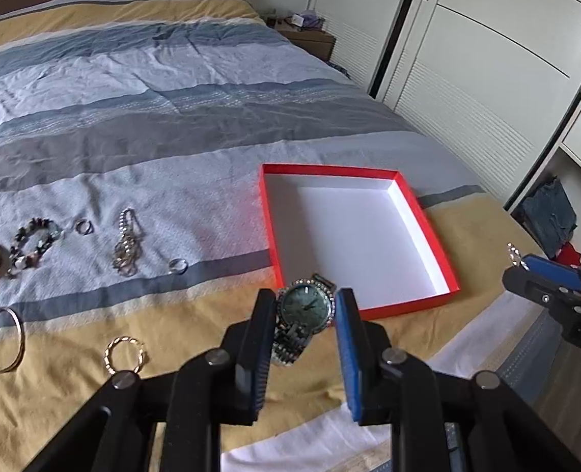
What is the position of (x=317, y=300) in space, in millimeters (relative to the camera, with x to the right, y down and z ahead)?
(11, 26, 124)

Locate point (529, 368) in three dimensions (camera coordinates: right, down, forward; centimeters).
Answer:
(31.4, 18.5, 29.9)

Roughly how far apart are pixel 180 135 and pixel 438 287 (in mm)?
435

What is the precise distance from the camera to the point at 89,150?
0.395 m

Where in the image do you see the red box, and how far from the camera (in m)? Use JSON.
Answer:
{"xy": [352, 240], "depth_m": 0.390}

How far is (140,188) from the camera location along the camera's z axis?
0.368m

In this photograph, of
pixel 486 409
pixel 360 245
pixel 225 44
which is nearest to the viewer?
pixel 486 409

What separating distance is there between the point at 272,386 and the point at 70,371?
18.8 cm

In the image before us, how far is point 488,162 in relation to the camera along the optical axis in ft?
3.489

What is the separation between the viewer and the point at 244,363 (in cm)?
8.0

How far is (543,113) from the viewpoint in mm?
787

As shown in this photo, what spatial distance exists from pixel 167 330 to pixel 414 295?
10.95 inches

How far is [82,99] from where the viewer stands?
0.494 meters

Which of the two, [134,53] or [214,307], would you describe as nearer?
[214,307]

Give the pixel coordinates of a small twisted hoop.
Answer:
(125, 354)

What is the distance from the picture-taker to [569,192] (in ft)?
3.576

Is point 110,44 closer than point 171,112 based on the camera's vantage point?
No

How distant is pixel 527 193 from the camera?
39.86 inches

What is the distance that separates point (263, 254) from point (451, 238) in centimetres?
28.1

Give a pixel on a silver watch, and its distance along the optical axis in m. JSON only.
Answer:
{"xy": [306, 308], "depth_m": 0.123}
